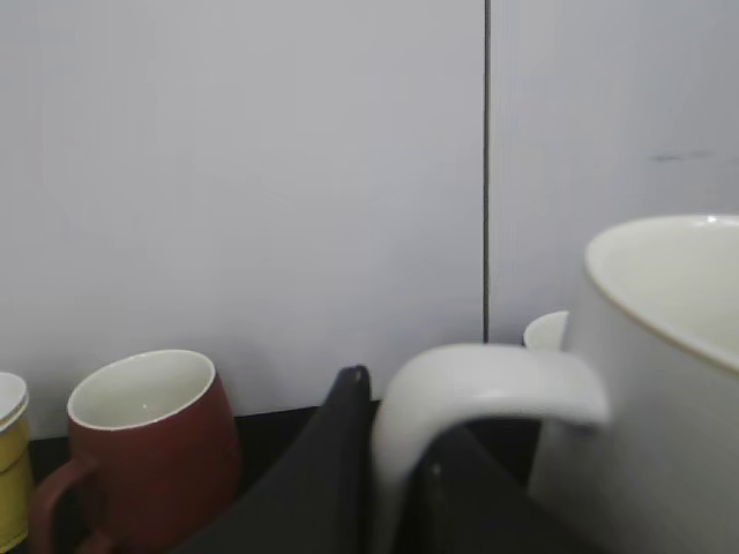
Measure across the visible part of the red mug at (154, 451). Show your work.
Actual span ≈ 9.5 cm
Edges: (71, 451), (239, 451)
Span in pixels = 239 − 71 = 168 px
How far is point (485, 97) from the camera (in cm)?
38.4
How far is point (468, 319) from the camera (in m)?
0.45
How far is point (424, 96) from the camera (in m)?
0.38
